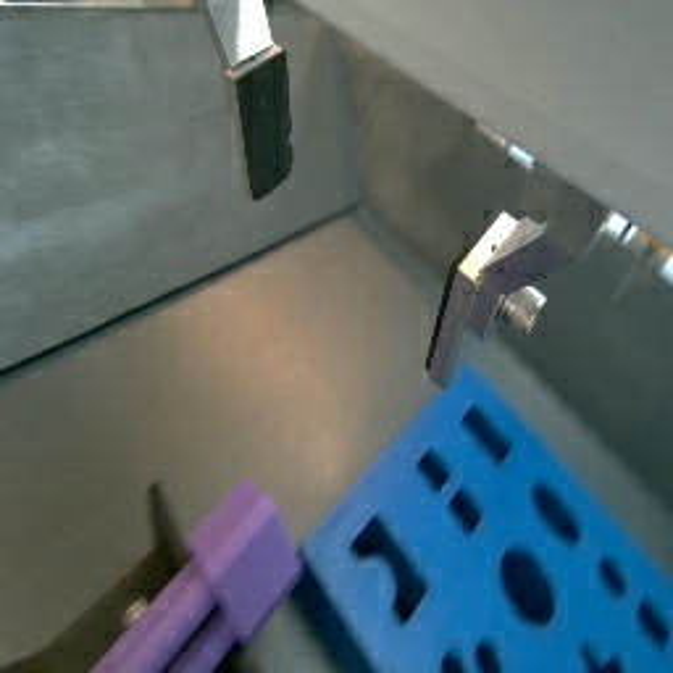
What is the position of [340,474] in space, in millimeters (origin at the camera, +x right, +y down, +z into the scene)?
(10, 92, 363)

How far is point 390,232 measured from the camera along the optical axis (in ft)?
1.92

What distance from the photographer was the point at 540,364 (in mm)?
493

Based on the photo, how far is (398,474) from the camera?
0.32 metres

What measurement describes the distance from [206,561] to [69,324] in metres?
0.24

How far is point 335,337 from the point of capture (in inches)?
17.71

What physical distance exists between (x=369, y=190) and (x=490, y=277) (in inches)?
19.88

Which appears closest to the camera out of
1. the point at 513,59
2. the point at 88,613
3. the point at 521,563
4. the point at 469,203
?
the point at 513,59

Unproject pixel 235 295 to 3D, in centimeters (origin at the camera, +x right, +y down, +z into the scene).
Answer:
(-10.1, -3.3, 44.3)

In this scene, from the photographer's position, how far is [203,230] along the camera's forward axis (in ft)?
1.44

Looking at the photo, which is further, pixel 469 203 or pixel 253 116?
pixel 469 203

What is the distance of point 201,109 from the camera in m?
0.44

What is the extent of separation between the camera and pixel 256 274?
0.47 metres

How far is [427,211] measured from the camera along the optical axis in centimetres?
54.6

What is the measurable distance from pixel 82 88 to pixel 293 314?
251 mm

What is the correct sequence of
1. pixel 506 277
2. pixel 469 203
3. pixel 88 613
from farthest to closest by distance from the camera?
pixel 469 203, pixel 88 613, pixel 506 277

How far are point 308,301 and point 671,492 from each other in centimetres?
42.1

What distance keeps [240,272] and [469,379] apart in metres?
0.26

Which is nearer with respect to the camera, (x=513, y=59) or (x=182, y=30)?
(x=513, y=59)

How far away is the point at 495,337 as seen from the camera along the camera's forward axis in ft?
1.71

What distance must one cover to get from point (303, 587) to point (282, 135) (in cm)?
22.8

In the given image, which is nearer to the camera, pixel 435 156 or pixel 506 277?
pixel 506 277

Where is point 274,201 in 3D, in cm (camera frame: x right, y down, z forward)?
(-6.6, -12.4, 50.1)
